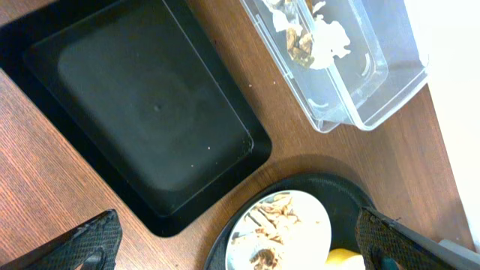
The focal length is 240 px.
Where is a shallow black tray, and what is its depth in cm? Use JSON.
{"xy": [112, 62], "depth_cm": 28.5}
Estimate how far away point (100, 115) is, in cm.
28.5
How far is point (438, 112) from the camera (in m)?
0.516
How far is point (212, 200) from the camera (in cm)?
32.1
